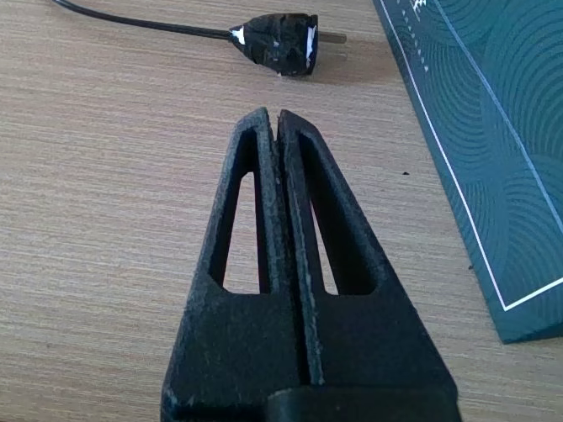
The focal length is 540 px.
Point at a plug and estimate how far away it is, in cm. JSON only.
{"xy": [277, 40], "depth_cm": 26.9}
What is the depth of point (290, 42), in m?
0.268
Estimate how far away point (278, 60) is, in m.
0.269
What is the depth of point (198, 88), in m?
0.278
